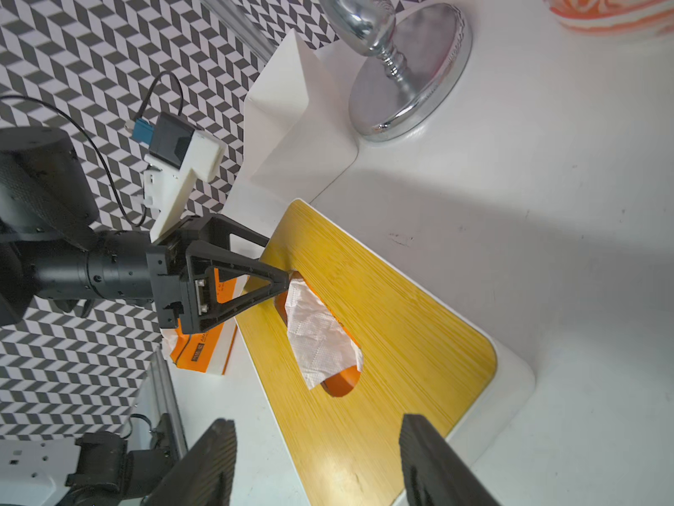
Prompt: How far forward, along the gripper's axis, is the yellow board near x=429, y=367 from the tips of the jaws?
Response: 1.3 inches.

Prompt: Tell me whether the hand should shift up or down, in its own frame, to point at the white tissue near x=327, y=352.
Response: Down.

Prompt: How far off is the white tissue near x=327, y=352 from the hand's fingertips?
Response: 3.3 inches.

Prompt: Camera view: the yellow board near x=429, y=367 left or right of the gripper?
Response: Right.

